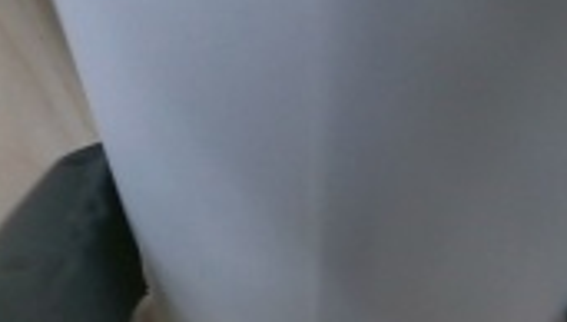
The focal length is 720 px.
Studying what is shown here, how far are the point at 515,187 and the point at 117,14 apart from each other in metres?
0.033

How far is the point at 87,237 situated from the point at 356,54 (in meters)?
0.040

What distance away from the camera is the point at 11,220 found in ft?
0.252

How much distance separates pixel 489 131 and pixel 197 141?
0.073 feet

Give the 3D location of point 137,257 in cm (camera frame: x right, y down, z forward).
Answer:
(-1.7, 1.1, 8.6)

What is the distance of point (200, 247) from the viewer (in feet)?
0.224

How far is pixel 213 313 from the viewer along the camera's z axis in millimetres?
75

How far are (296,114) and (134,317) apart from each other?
52mm

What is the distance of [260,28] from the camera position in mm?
47

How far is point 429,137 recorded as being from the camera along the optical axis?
52 mm

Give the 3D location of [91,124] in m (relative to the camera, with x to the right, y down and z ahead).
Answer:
(-0.035, -0.007, 0.131)

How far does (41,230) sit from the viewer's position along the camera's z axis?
0.246ft

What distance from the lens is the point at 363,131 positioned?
5.1 centimetres

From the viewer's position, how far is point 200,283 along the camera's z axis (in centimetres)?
7.3

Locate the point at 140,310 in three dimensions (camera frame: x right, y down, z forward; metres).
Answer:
(-0.018, 0.019, 0.094)

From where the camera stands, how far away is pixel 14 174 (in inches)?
4.93
